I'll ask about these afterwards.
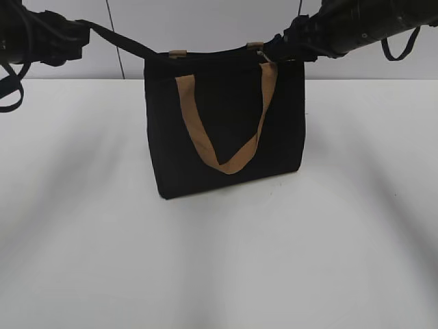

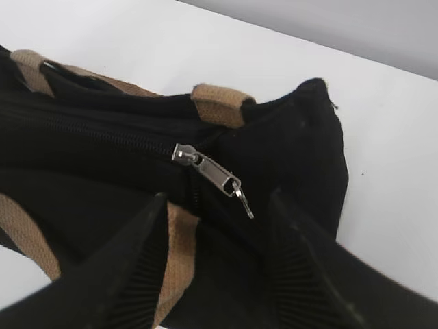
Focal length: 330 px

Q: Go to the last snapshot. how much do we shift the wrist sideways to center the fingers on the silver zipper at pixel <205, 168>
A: Left: 0.5cm
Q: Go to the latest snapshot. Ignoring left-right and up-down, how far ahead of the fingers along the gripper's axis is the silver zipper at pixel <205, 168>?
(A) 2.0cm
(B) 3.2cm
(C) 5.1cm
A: (A) 2.0cm
